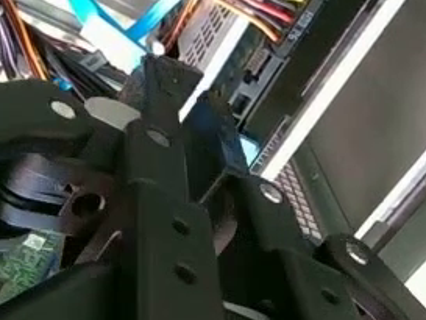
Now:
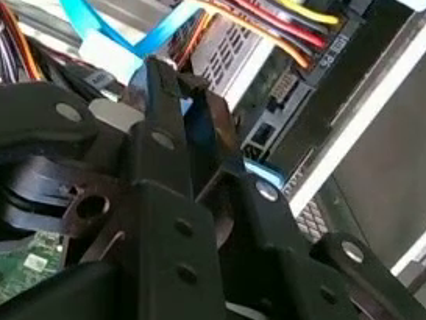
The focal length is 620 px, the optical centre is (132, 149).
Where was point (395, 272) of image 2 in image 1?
[362, 232]
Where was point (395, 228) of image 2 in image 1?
[367, 198]
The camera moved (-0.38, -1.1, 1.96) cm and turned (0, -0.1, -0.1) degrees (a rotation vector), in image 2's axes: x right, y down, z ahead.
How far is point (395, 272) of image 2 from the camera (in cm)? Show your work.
Match in image 1: (362, 232)
Lens distortion: small
With the camera's turn undone = (362, 232) rotated by (0, 0.1, 0.1) degrees = (363, 232)
Disparity in y = 232 - 272 = -40 px
Pixels from centre = 232 - 149 = 83 px
Depth = (focal length * move down - pixels from centre * move ahead) / disparity = (620 * (-1.1) - 83 * 1.96) / (-40) = (-682 - 162.68) / (-40) = -844.68 / (-40) = 21.1 cm
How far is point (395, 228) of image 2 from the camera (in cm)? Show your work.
Match in image 1: (367, 198)
Lens distortion: small
With the camera's turn undone = (367, 198) rotated by (0, 0.1, 0.1) degrees = (368, 198)
Disparity in y = 198 - 228 = -30 px
Pixels from centre = 198 - 149 = 49 px
Depth = (focal length * move down - pixels from centre * move ahead) / disparity = (620 * (-1.1) - 49 * 1.96) / (-30) = (-682 - 96.04) / (-30) = -778.04 / (-30) = 25.9 cm
